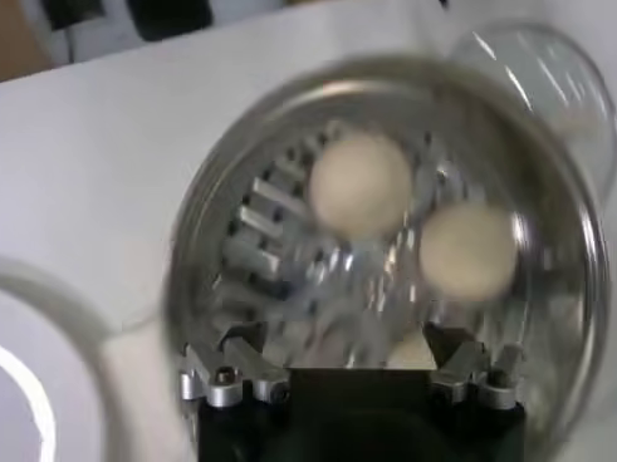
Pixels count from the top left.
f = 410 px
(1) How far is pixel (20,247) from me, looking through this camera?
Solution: Approximately 15.9 inches.
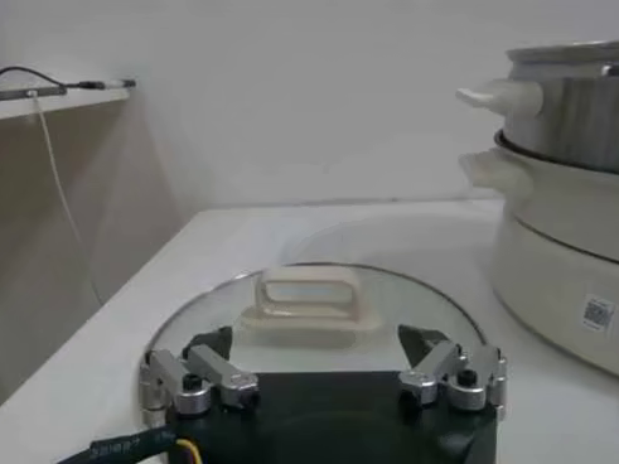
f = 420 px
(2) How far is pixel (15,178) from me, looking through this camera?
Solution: Approximately 30.2 inches.
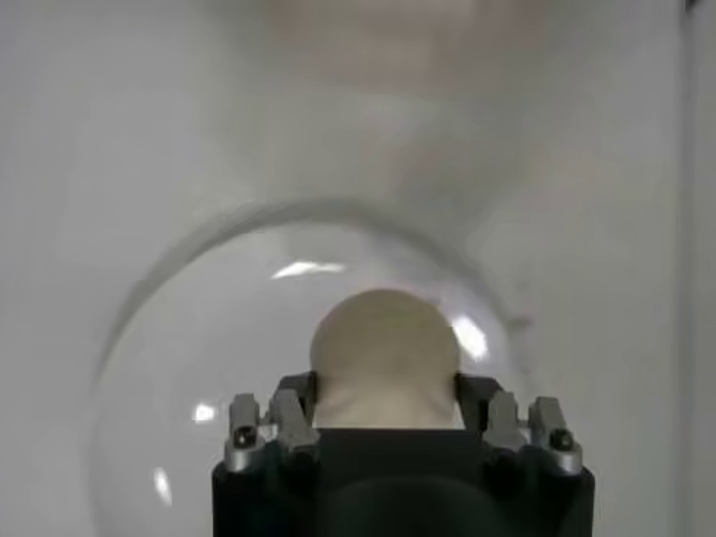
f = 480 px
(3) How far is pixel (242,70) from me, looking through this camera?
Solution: Approximately 15.9 inches.
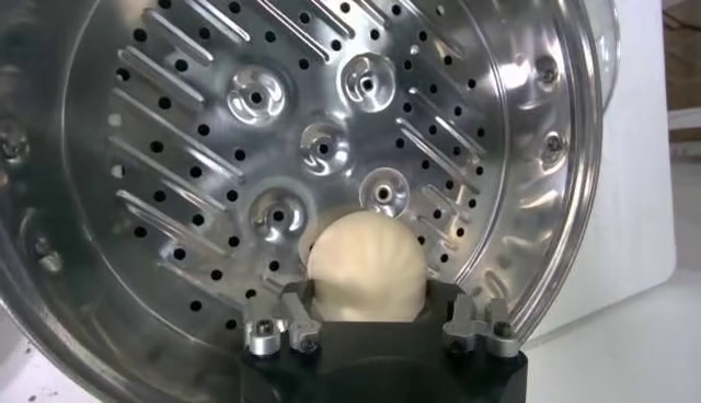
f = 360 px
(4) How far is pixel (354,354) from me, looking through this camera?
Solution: Approximately 5.5 inches.
